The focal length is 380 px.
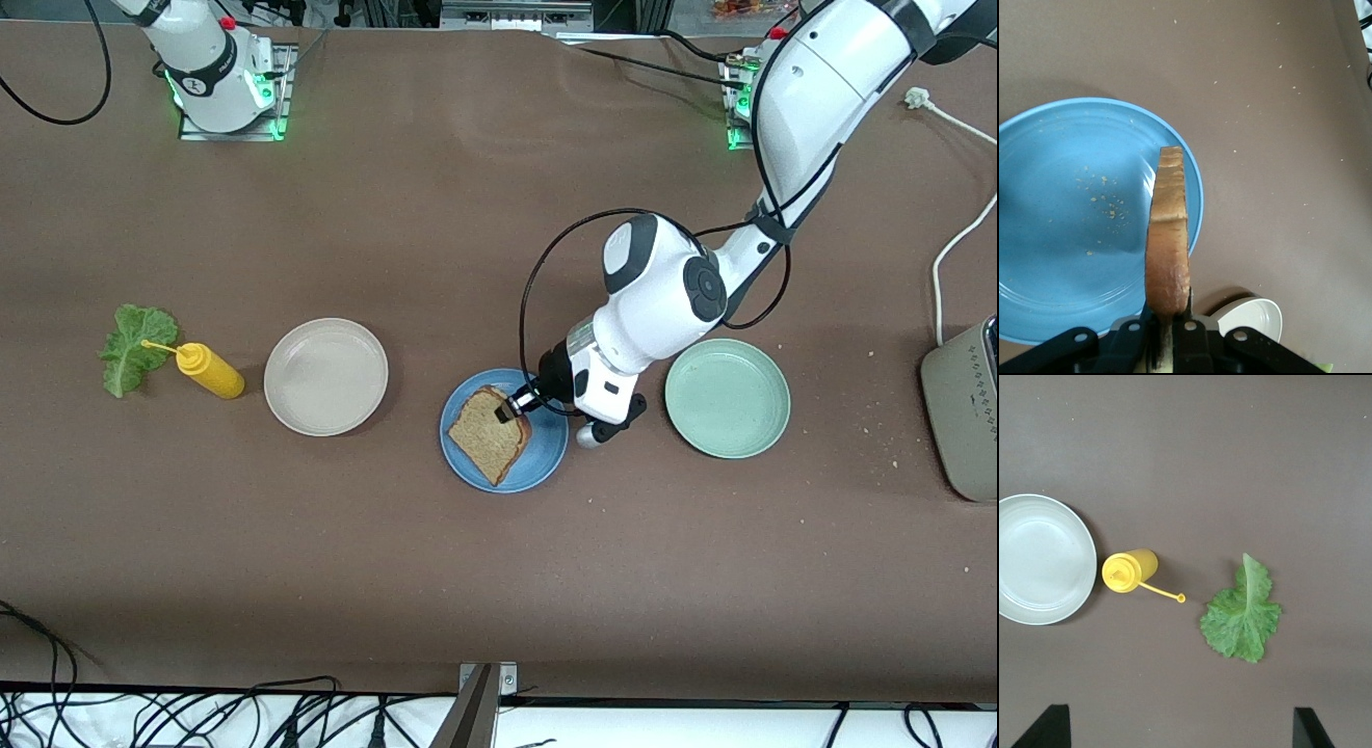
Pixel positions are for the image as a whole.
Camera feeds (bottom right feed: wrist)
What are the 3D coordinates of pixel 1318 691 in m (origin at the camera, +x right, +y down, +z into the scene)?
(0.214, 0.209, 0.592)

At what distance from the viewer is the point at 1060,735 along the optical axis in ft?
0.468

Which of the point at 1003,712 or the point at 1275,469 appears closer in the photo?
the point at 1275,469

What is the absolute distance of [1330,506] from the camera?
564mm

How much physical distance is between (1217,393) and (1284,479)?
0.525 ft

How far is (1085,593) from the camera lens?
23.16 inches

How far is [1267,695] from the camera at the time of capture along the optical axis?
60.0 centimetres

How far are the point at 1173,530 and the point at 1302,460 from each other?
22.0 cm

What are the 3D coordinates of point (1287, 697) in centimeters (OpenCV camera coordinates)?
(16.6, 22.0, 59.7)

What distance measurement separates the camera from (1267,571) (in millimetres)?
582

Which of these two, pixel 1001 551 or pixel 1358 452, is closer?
pixel 1358 452

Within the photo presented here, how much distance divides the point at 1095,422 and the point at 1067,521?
154 millimetres

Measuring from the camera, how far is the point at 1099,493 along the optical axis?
1.946 ft

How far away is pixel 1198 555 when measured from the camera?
590mm

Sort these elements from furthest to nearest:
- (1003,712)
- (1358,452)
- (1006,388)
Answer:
(1003,712)
(1006,388)
(1358,452)

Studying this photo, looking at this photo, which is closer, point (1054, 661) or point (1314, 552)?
point (1314, 552)

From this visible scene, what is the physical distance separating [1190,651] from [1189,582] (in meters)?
0.110

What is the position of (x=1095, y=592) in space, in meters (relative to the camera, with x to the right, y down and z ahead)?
(-0.140, 0.048, 0.609)

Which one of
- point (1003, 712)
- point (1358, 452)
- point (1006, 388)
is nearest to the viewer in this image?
point (1358, 452)

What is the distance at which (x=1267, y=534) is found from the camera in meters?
0.577

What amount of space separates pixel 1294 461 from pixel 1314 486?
0.048 m

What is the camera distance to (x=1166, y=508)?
587 mm

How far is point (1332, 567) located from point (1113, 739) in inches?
17.89
